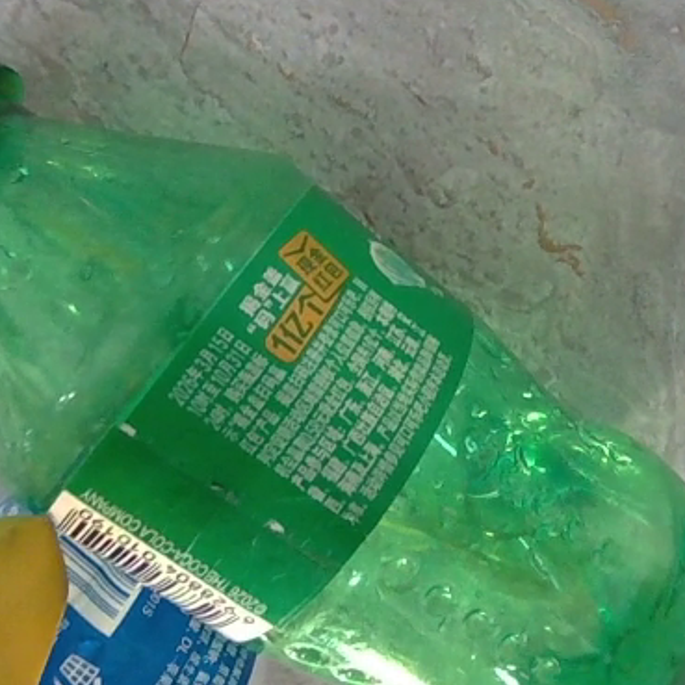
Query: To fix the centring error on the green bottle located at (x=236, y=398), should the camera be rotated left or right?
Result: left
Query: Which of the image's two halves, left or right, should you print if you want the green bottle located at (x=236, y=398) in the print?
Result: left
